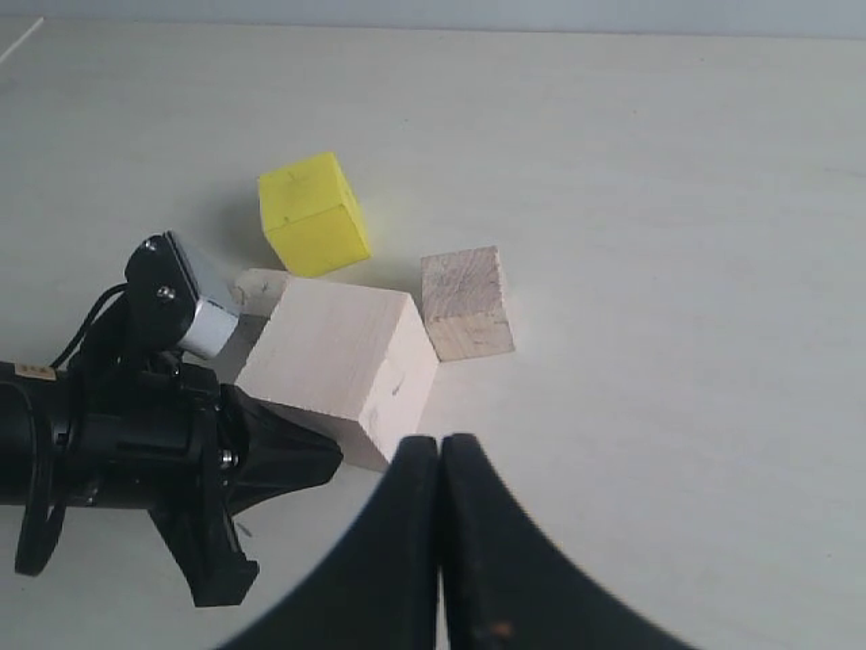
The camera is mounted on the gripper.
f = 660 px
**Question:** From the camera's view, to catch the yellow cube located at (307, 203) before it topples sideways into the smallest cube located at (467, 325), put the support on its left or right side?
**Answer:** Right

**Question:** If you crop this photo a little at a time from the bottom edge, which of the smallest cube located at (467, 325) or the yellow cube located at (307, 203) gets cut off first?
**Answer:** The smallest cube

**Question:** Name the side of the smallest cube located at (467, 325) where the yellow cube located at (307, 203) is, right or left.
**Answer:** Left

